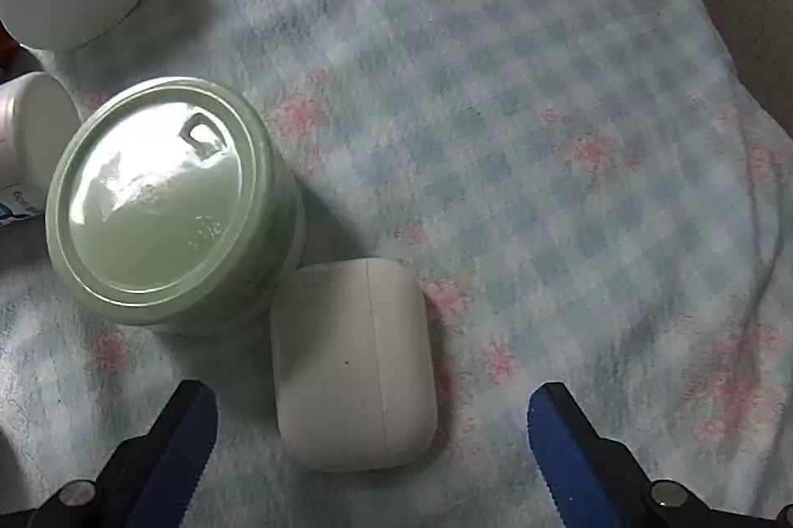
Prompt: To drag the green tin at (174,215) away from the centre of the photo, which way should it be pulled, left or right?
Response: left

Prompt: After the wrist spins the camera 180 degrees about its viewing axis, where does the green tin at (174,215) appear, left or right?
Response: right

